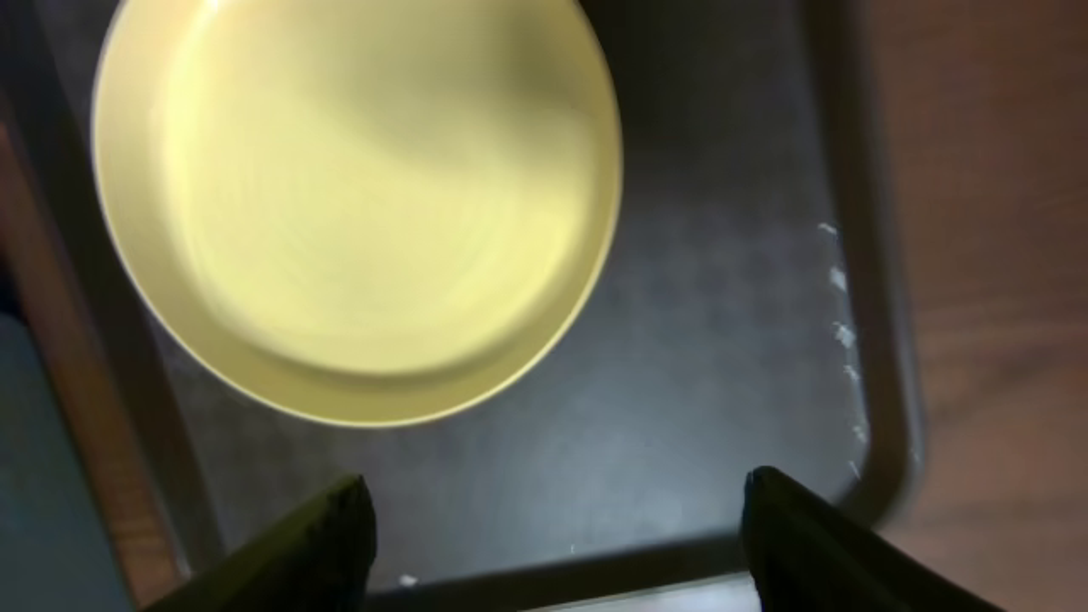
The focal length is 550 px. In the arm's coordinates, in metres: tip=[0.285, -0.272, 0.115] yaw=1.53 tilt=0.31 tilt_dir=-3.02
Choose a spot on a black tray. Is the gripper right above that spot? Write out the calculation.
Black tray: pixel (726, 368)
Going straight down, the gripper lands at: (561, 348)
Error right in the image ≈ 0.063 m
Error up in the image ≈ -0.006 m
Image right, in the arm's axes = (cos(yaw), sin(yaw)) = (cos(1.53), sin(1.53)) = (0.041, 0.999)
Image up, in the arm's axes = (-sin(yaw), cos(yaw)) = (-0.999, 0.041)
Move = error right × image right + error up × image up = 0.063 × (0.041, 0.999) + (-0.006) × (-0.999, 0.041) = (0.009, 0.063) m
New position = tip + move = (0.285, -0.272) + (0.009, 0.063) = (0.294, -0.209) m
Length of the move = √(0.009² + 0.063²) = 0.064 m
Lined up (within 0.02 m)? 0.064 ≥ 0.02, so no
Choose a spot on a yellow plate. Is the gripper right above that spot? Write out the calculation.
Yellow plate: pixel (357, 147)
Going straight down, the gripper lands at: (561, 348)
Error right in the image ≈ -0.078 m
Error up in the image ≈ 0.076 m
Image right, in the arm's axes = (cos(yaw), sin(yaw)) = (cos(1.53), sin(1.53)) = (0.041, 0.999)
Image up, in the arm's axes = (-sin(yaw), cos(yaw)) = (-0.999, 0.041)
Move = error right × image right + error up × image up = -0.078 × (0.041, 0.999) + 0.076 × (-0.999, 0.041) = (-0.079, -0.075) m
New position = tip + move = (0.285, -0.272) + (-0.079, -0.075) = (0.206, -0.347) m
Length of the move = √((-0.079)² + (-0.075)²) = 0.109 m
Lined up (within 0.02 m)? 0.109 ≥ 0.02, so no
